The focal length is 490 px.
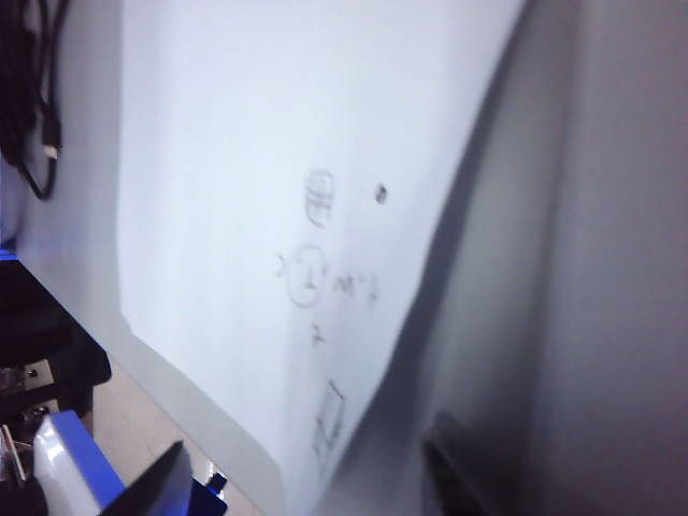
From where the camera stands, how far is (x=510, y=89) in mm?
85

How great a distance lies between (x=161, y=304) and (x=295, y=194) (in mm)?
109

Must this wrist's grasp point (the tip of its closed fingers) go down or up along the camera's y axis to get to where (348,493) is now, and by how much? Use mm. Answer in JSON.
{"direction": "down", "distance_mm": 24}

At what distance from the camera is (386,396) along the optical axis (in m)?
0.114

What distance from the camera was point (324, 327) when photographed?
0.129 m

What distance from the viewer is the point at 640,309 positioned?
0.073 meters

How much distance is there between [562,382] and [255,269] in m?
0.098

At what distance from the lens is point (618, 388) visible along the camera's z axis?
0.076 meters

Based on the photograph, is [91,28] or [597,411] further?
[91,28]

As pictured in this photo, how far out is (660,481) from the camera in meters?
0.073

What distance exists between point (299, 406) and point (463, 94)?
95mm

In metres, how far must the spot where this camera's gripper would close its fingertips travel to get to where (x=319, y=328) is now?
0.039

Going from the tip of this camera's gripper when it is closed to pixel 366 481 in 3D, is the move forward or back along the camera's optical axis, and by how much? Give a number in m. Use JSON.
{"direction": "forward", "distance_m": 0.026}

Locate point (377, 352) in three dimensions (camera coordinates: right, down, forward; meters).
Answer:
(0.007, 0.023, 0.115)

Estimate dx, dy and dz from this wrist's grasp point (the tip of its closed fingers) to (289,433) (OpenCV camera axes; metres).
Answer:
(-0.009, 0.015, 0.050)

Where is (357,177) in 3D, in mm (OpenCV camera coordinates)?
(2, -19, 116)

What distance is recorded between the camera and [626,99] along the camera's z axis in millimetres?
72

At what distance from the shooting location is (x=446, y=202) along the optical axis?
0.097 metres

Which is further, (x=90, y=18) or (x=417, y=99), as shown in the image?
(x=90, y=18)

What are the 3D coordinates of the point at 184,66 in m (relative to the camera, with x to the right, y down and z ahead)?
(-0.060, -0.069, 0.178)

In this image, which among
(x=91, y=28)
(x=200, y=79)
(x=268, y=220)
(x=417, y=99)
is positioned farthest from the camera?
(x=91, y=28)

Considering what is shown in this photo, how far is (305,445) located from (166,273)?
0.341 ft

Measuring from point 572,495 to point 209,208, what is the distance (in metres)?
0.138

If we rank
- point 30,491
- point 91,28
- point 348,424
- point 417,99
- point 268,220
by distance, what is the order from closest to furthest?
point 417,99 < point 348,424 < point 268,220 < point 91,28 < point 30,491

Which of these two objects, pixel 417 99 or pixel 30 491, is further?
pixel 30 491

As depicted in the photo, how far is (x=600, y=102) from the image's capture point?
7.5cm

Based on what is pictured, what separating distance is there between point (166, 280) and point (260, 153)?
0.294 ft
